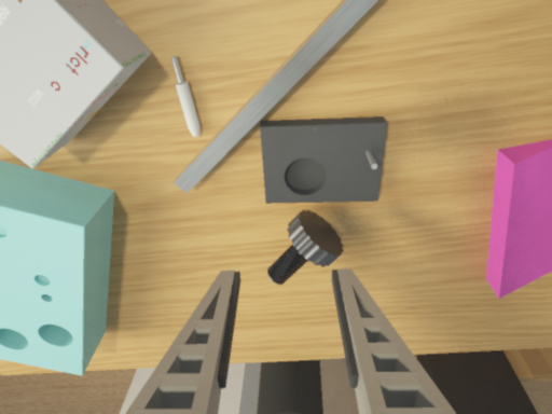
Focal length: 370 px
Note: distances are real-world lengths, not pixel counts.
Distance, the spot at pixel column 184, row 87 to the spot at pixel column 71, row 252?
6.0in

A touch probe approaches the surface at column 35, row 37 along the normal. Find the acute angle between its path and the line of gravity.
0°

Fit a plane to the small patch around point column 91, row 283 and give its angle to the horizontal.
90°

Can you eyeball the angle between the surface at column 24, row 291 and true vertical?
90°

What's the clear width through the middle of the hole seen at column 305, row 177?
1.3in

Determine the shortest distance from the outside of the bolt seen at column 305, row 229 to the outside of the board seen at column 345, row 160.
0.3in

